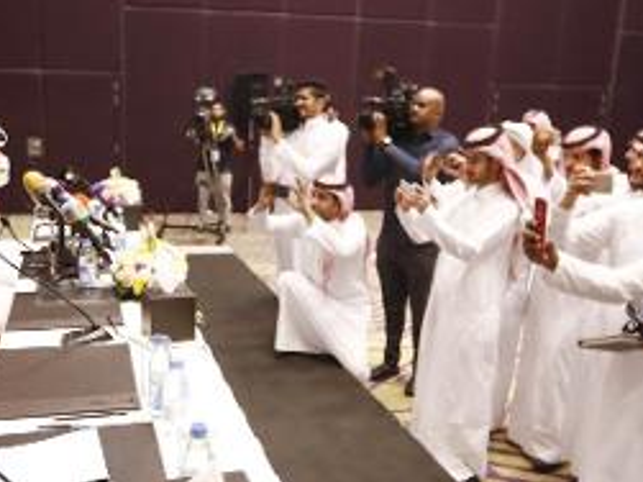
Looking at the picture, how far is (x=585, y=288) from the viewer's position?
8.57 ft

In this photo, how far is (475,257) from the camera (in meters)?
3.38

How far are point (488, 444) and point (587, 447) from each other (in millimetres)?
808

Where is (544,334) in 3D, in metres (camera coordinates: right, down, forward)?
(1.09, 0.48, 3.87)

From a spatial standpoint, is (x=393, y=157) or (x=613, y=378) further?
(x=393, y=157)

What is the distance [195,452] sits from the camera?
1.71 metres

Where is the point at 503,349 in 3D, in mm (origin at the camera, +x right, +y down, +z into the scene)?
(952, 598, 4116)

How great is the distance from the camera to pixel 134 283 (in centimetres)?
293

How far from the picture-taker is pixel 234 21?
351 inches

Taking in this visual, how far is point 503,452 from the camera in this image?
3.98 metres

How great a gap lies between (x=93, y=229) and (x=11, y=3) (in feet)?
19.1

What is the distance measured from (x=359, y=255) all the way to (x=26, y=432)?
188 cm

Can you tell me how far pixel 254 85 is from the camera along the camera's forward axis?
8.24 metres

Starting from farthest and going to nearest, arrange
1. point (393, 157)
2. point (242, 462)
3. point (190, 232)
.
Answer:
point (190, 232) → point (393, 157) → point (242, 462)

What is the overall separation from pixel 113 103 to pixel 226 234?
2.10 m

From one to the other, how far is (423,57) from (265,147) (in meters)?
3.98

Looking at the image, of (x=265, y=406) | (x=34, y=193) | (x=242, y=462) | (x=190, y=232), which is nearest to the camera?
(x=242, y=462)

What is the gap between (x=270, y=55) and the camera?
9.12 metres

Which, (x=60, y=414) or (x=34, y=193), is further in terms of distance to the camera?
(x=34, y=193)

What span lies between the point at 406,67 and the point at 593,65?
104 inches

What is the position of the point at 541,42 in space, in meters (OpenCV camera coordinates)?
(2.78, -2.57, 10.23)

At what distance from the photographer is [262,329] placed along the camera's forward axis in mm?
3591

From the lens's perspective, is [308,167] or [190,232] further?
[190,232]
